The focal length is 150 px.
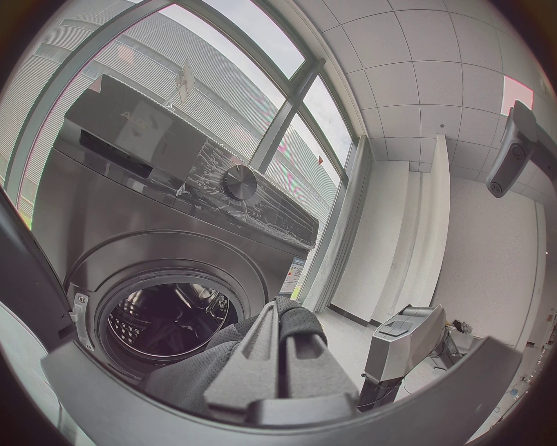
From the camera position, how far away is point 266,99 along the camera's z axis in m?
1.10

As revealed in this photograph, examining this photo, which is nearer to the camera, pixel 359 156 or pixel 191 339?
pixel 191 339

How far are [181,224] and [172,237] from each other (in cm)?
2.6

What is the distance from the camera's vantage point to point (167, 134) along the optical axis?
0.16 m

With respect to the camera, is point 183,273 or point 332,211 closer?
point 183,273

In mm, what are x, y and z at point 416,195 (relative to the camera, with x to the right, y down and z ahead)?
(2414, -470, 2028)

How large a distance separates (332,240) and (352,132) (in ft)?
5.88

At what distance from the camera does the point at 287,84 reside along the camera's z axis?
1.10 meters

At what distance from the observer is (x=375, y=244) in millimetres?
2114

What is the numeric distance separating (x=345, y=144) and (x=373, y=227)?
1403 millimetres

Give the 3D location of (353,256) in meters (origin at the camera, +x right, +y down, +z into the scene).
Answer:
(1.222, 0.550, 2.265)

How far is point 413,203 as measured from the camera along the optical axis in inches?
79.87

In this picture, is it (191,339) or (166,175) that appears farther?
(191,339)

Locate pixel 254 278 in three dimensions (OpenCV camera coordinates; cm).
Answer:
(-5.3, 12.5, 32.1)

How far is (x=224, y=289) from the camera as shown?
271 millimetres

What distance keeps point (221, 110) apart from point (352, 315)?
9.636 ft

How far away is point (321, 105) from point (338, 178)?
105.3 cm

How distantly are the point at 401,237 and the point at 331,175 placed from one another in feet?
5.12

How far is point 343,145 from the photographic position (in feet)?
6.73

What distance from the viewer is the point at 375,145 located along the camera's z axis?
7.083 feet

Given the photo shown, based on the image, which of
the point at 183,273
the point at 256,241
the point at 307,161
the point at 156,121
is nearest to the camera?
the point at 156,121

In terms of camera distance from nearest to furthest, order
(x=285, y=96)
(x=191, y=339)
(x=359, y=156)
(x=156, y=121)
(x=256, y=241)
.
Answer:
1. (x=156, y=121)
2. (x=256, y=241)
3. (x=191, y=339)
4. (x=285, y=96)
5. (x=359, y=156)

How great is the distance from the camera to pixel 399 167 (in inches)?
84.96
